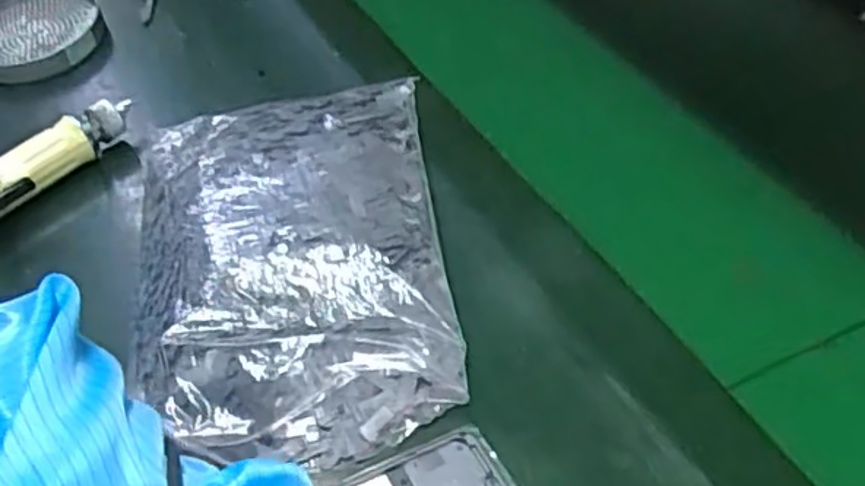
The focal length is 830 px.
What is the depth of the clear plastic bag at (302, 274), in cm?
48.8
